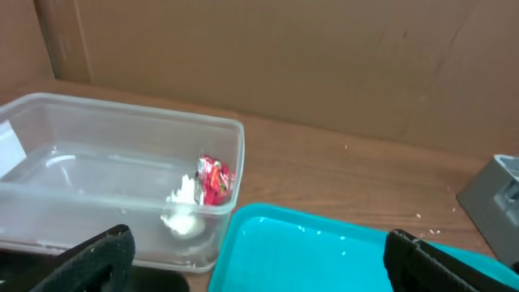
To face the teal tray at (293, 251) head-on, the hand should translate 4.4 centimeters right and 20.9 centimeters down.
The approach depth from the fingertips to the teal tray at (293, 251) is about 18.6 centimeters.
